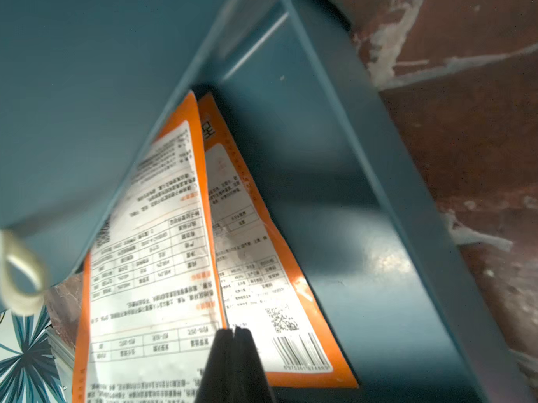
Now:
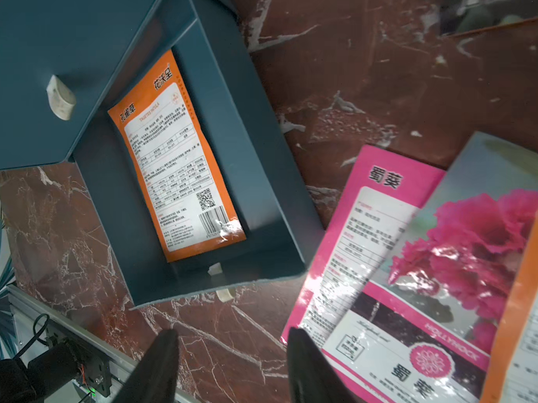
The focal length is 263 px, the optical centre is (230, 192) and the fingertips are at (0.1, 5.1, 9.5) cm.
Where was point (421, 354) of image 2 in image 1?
out of view
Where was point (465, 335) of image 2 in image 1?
out of view
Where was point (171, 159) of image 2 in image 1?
[218, 251]
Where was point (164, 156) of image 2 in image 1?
[206, 244]
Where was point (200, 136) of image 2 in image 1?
[269, 226]
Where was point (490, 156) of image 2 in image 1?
out of view
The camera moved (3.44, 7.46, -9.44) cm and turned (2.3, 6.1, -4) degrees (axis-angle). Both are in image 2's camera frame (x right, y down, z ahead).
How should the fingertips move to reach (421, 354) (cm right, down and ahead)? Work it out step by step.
In image 1: out of view, so can't triangulate
Estimated depth ≈ 17.9 cm
Right of the camera ≈ 13.1 cm
Down from the camera ≈ 10.3 cm
Offset = (right, down, depth) - fingertips = (13.1, 10.3, 17.9) - (0.1, 5.1, 9.5) = (13.0, 5.2, 8.4) cm
Is that point where the fingertips would close? no
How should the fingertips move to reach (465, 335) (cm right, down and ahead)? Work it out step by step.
In image 1: out of view, so can't triangulate
Estimated depth ≈ 16.3 cm
Right of the camera ≈ 14.6 cm
Down from the camera ≈ 8.3 cm
Offset = (right, down, depth) - fingertips = (14.6, 8.3, 16.3) - (0.1, 5.1, 9.5) = (14.5, 3.2, 6.8) cm
Is that point where the fingertips would close? no
